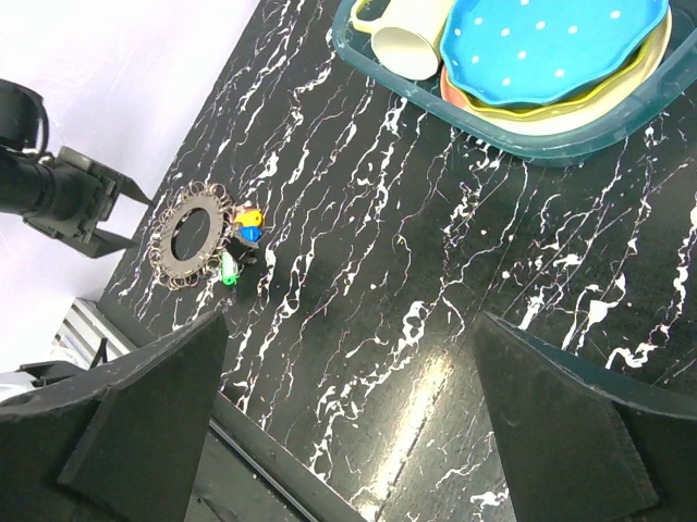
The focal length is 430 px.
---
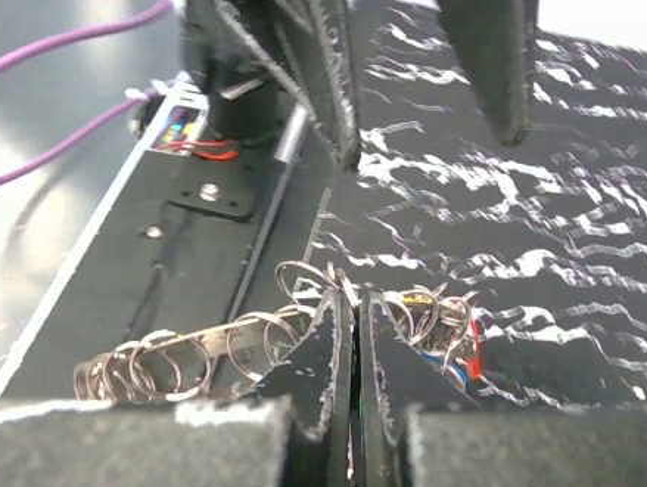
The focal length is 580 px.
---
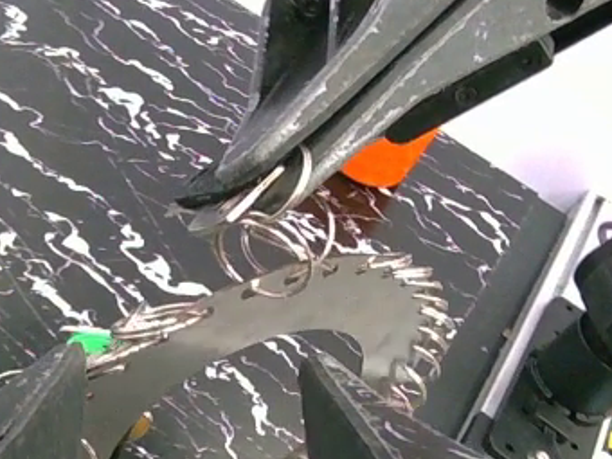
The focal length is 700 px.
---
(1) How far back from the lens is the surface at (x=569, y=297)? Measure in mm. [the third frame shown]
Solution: 653 millimeters
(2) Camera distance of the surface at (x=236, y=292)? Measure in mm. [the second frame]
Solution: 437 millimeters
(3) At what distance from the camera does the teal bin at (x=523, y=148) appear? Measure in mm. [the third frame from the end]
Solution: 329 millimeters
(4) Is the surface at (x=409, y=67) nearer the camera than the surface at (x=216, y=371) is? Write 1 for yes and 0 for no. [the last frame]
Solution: 1
